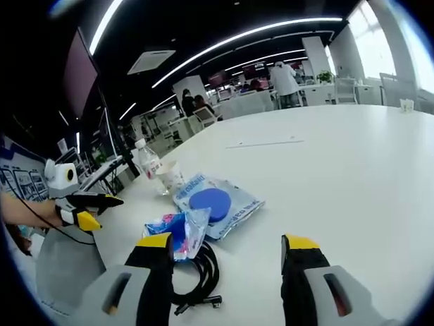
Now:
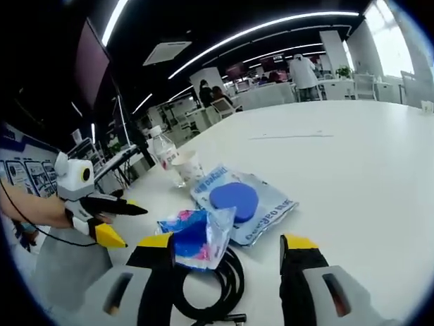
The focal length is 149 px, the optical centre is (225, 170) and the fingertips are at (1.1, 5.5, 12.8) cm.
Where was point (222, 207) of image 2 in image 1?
[198, 208]
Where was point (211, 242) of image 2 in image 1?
[189, 236]
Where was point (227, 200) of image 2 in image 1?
[204, 203]
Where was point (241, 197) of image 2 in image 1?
[216, 200]
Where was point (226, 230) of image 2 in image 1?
[202, 227]
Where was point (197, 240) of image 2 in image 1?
[178, 237]
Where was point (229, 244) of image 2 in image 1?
[205, 239]
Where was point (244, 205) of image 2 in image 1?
[218, 207]
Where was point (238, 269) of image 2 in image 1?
[213, 259]
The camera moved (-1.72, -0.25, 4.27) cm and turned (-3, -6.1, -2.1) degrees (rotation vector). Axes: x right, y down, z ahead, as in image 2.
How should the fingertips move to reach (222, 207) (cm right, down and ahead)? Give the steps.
Match in image 1: (198, 208)
Lens distortion: small
Without the rotation = (198, 208) rotated by (3, 6.1, 2.1) degrees = (213, 199)
Disparity in x = 213 - 222 = -9 px, too small to triangulate
Estimated depth ~ 25.2 cm
Right of the camera ~ -0.6 cm
Down from the camera ~ 6.4 cm
From the fingertips = (right, down, depth) - fingertips = (-0.6, 6.4, 25.2) - (1.1, 5.5, 12.8) = (-1.7, 0.9, 12.4) cm
Would closing now pinch that exact spot? no
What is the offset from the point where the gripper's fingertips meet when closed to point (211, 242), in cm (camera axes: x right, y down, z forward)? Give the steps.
Match in image 1: (189, 236)
Lens distortion: small
Without the rotation = (189, 236) rotated by (3, 6.1, 2.1) degrees = (204, 225)
Disparity in y = 225 - 242 = -17 px
Pixels from centre = 225 - 170 = 55 px
Depth = (focal length * move down - pixels from centre * move ahead) / disparity = (149 * (-0.25) - 55 * 4.27) / (-17) = (-37.25 - 234.85) / (-17) = -272.1 / (-17) = 16.0 cm
Right of the camera ~ -1.7 cm
Down from the camera ~ 8.4 cm
From the fingertips = (right, down, depth) - fingertips = (-1.7, 8.4, 16.0) - (1.1, 5.5, 12.8) = (-2.8, 2.9, 3.2) cm
Would closing now pinch that exact spot? no
